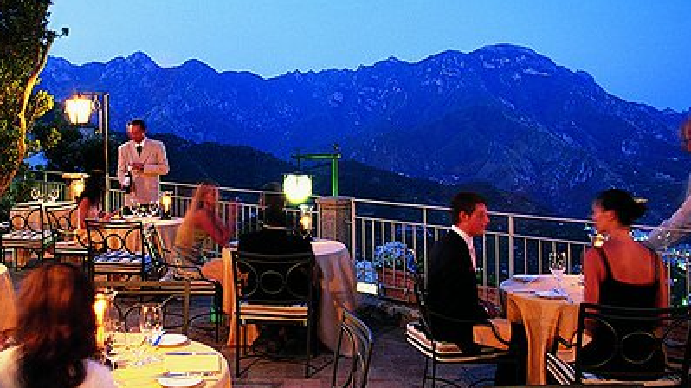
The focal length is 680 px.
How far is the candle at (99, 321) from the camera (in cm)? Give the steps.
Endpoints: (99, 292), (99, 349)
Real size ≈ 25.3 cm
Size in pixels = 349 - 292 = 57 px
Distance = focal length · real size / size in pixels = 680 · 25.3 / 57 = 301.8 cm
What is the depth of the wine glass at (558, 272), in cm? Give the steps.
Endpoints: (555, 251), (563, 293)
Real size ≈ 34.3 cm
Size in pixels = √((563 - 555)² + (293 - 251)²) = 43 px
Distance = focal length · real size / size in pixels = 680 · 34.3 / 43 = 542.4 cm
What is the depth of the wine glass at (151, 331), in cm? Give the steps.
Endpoints: (150, 303), (152, 353)
Real size ≈ 24.5 cm
Size in pixels = √((152 - 150)² + (353 - 303)²) = 50 px
Distance = focal length · real size / size in pixels = 680 · 24.5 / 50 = 333.2 cm
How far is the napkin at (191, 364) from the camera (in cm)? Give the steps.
Endpoints: (163, 364), (227, 362)
Real size ≈ 28.9 cm
Size in pixels = √((227 - 163)² + (364 - 362)²) = 64 px
Distance = focal length · real size / size in pixels = 680 · 28.9 / 64 = 307.1 cm
